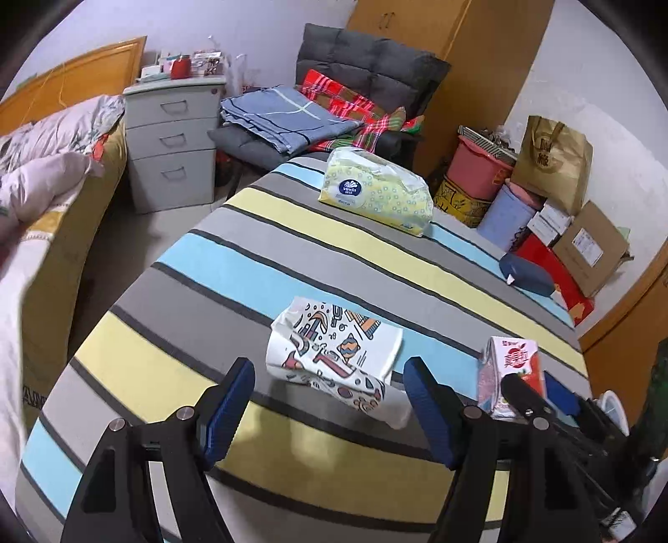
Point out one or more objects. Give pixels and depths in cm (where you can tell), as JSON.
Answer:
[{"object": "patterned paper cup", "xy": [335, 355]}, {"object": "striped table", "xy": [292, 259], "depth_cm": 21.4}]

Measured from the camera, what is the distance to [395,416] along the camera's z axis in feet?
0.408

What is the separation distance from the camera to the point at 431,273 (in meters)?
0.260

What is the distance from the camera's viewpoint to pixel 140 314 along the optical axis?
0.139 metres

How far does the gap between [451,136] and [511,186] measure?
314 millimetres

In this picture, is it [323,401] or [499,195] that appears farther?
[499,195]

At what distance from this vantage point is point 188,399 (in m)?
0.119

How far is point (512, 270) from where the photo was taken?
301 millimetres

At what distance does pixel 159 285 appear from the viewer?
15.8cm

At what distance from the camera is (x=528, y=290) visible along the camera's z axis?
31.9cm

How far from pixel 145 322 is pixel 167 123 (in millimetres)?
929

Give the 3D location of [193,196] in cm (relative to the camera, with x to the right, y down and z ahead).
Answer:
(-59.2, -41.3, 93.0)

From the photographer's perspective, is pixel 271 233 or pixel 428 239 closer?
pixel 271 233

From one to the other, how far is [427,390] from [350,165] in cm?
24.4

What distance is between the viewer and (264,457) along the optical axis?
0.112m

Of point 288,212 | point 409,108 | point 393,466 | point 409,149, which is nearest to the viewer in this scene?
point 393,466

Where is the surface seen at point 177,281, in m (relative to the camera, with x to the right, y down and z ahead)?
(-0.114, -0.009, 0.166)

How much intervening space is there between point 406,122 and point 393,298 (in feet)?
1.944
